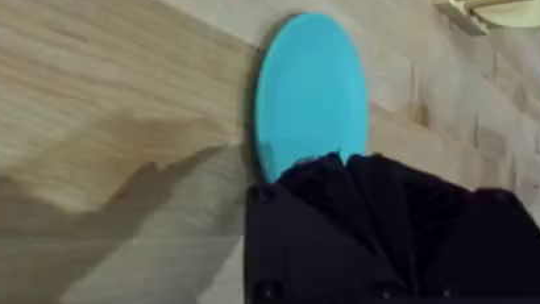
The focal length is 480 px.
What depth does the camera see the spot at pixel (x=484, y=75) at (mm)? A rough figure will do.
580 mm.
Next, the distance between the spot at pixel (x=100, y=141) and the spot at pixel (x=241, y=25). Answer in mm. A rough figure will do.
92 mm.
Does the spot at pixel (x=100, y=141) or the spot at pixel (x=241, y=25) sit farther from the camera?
The spot at pixel (x=241, y=25).
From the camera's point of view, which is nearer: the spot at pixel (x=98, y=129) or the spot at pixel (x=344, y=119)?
The spot at pixel (x=98, y=129).
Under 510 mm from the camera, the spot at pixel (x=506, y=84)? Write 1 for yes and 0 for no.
0
